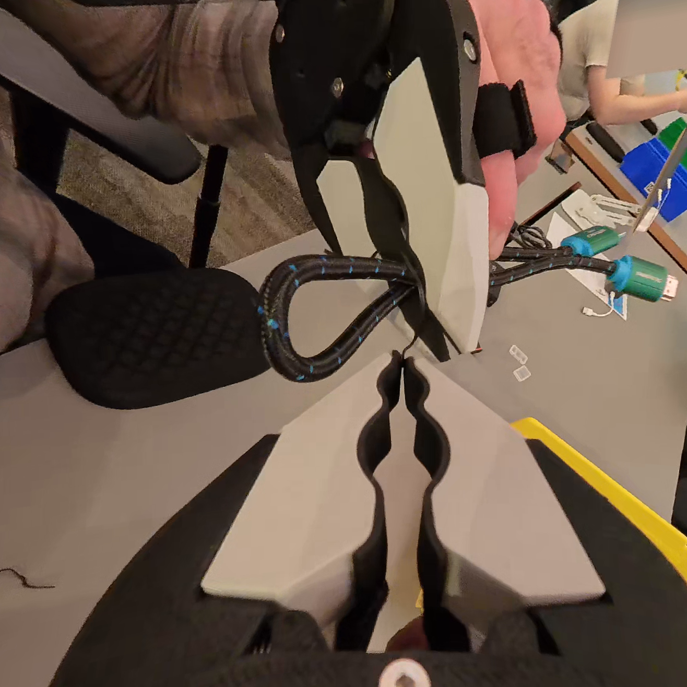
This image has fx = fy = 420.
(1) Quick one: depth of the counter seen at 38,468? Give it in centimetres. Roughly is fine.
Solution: 33 centimetres
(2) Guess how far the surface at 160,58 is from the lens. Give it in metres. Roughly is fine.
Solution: 0.35 metres
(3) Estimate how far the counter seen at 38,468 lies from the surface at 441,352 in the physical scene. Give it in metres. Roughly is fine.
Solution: 0.32 metres
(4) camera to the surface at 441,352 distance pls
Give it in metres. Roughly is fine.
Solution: 0.16 metres
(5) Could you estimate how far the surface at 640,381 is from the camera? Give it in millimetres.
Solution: 847 millimetres
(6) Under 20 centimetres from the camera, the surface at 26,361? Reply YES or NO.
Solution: NO
